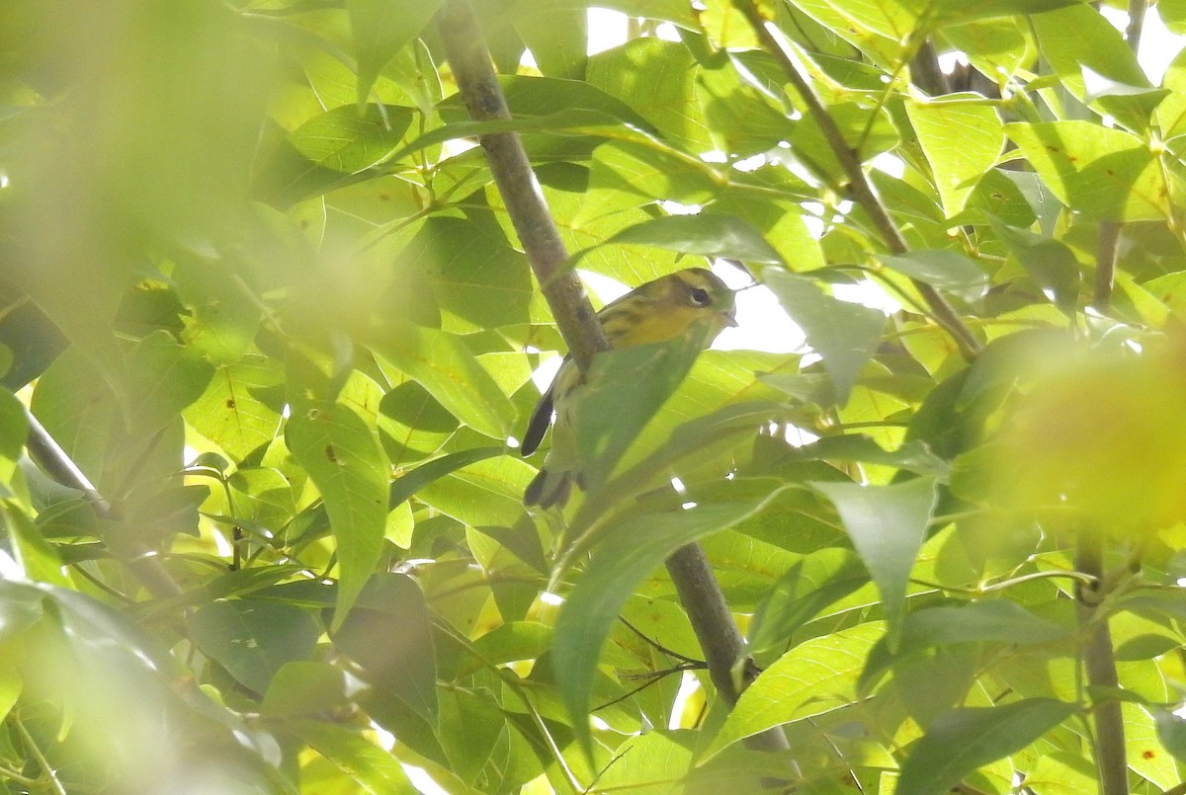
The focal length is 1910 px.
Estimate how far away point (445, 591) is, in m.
0.985
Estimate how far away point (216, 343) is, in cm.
81.9
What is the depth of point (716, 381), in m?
0.727
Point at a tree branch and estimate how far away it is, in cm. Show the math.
Pixel: (96, 503)
Endpoints: (25, 413), (172, 595)
Size in pixels = √((172 − 25)² + (595 − 413)²) = 234 px
Physical size ≈ 11.3 cm
Depth = focal length × physical size ÷ size in pixels = 1910 × 11.3 ÷ 234 = 92.2 cm
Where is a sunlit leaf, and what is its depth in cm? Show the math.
Pixel: (344, 487)
Endpoints: (325, 407), (344, 617)
Size in pixels = √((344 − 325)² + (617 − 407)²) = 211 px
Physical size ≈ 8.5 cm
Depth = focal length × physical size ÷ size in pixels = 1910 × 8.5 ÷ 211 = 76.9 cm
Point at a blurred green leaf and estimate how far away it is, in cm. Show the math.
Pixel: (618, 585)
Endpoints: (553, 672), (739, 485)
Size in pixels = √((739 − 553)² + (672 − 485)²) = 264 px
Physical size ≈ 8.4 cm
Depth = focal length × physical size ÷ size in pixels = 1910 × 8.4 ÷ 264 = 60.8 cm
